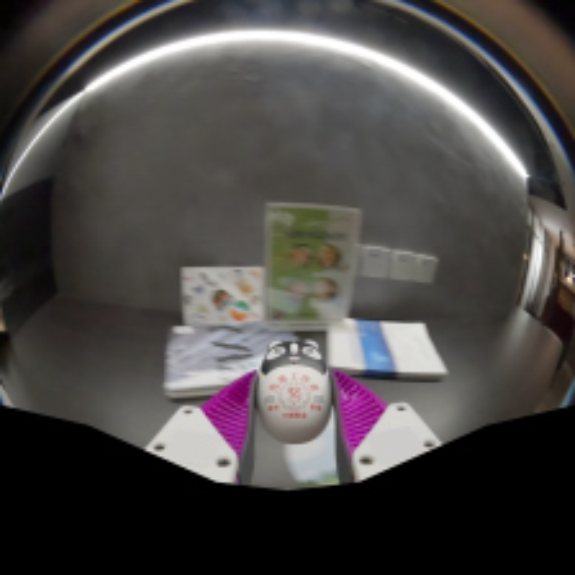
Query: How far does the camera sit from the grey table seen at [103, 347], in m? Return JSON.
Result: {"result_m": 0.388}
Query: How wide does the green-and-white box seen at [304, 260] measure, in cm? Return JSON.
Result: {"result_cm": 21.8}
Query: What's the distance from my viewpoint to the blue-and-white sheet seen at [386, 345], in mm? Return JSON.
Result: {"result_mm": 511}
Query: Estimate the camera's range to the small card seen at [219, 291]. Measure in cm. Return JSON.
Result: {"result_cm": 56.4}
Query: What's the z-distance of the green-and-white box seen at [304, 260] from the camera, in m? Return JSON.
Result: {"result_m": 0.523}
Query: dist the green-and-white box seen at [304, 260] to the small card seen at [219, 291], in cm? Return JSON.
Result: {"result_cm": 23.1}
